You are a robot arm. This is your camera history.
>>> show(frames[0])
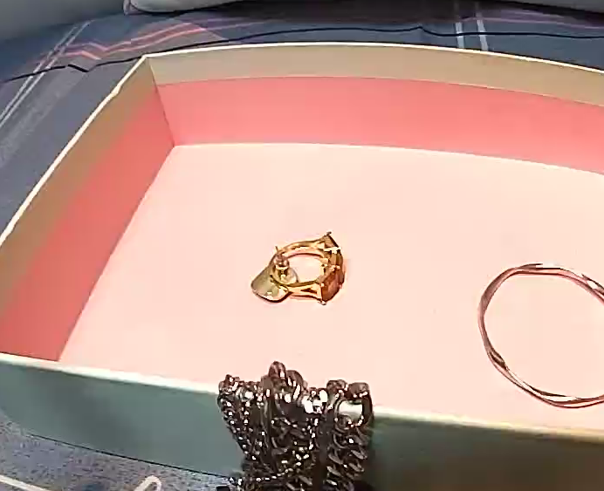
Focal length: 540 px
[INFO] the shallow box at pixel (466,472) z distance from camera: 9.8cm
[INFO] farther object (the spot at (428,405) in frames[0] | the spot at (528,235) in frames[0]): The spot at (528,235) in frames[0]
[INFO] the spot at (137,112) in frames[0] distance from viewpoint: 20.2cm
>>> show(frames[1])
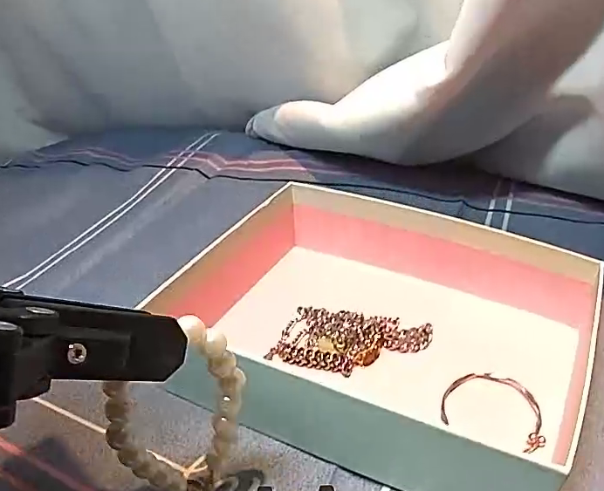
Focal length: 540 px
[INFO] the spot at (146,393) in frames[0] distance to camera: 10.1cm
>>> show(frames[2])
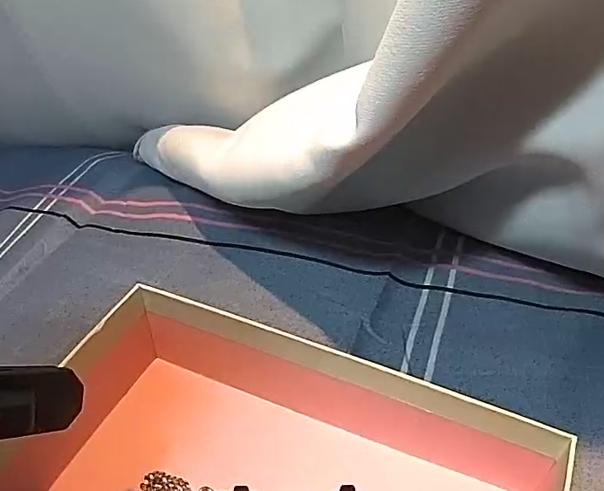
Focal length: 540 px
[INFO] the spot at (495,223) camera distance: 29.8cm
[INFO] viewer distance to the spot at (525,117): 20.6cm
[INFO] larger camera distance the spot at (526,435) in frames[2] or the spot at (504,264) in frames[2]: The spot at (504,264) in frames[2]
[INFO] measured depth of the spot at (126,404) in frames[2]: 23.8cm
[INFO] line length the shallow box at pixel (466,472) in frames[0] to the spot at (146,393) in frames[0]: 6.7cm
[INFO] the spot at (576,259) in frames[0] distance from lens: 17.0cm
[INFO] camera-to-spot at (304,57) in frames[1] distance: 48.1cm
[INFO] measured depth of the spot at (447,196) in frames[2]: 30.2cm
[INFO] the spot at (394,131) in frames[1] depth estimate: 35.8cm
